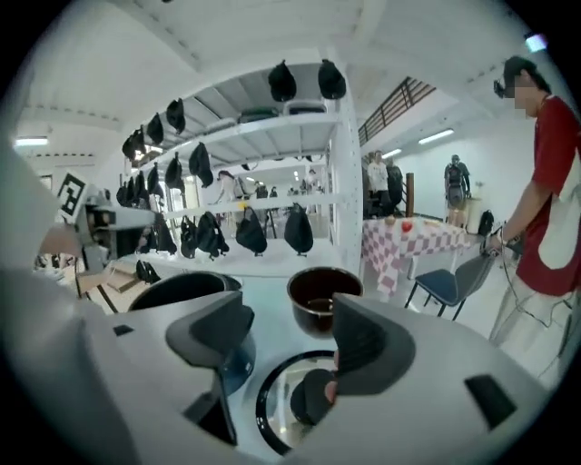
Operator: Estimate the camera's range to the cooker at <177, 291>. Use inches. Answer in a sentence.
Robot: From the lens, the cooker at <177, 291> is about 11.0 inches away.
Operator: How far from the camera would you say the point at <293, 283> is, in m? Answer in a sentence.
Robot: In camera coordinates, the point at <293, 283> has a depth of 0.415 meters.
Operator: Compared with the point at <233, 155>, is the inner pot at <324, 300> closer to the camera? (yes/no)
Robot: Yes
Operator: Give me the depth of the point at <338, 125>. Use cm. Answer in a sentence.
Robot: The depth of the point at <338, 125> is 66.2 centimeters.
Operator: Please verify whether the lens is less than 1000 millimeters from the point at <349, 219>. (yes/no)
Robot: Yes
